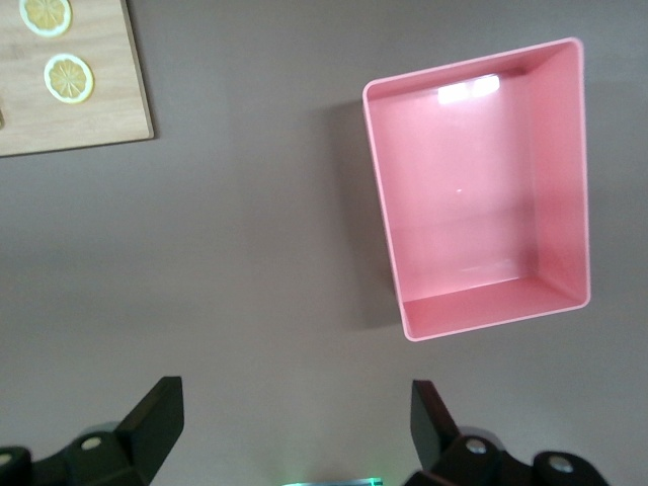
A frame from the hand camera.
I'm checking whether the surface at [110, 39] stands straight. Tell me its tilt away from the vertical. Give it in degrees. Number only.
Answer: 89
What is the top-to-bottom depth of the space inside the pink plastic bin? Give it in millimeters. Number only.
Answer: 98
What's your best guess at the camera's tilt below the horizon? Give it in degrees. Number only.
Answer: 76
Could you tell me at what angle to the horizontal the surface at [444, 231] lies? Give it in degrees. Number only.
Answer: 0
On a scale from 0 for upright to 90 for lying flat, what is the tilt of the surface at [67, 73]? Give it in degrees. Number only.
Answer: 89
